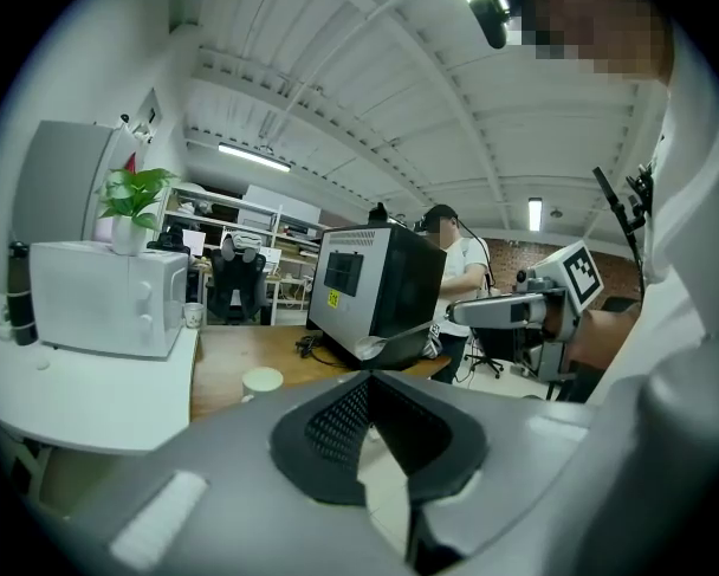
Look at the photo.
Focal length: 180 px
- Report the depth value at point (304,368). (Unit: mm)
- around 540 mm
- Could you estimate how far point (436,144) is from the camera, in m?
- around 1.883 m
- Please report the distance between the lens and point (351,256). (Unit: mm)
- around 590 mm
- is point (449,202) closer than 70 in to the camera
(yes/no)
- no
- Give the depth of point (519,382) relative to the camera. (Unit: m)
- around 1.828 m
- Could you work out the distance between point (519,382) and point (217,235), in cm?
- around 572.2 cm
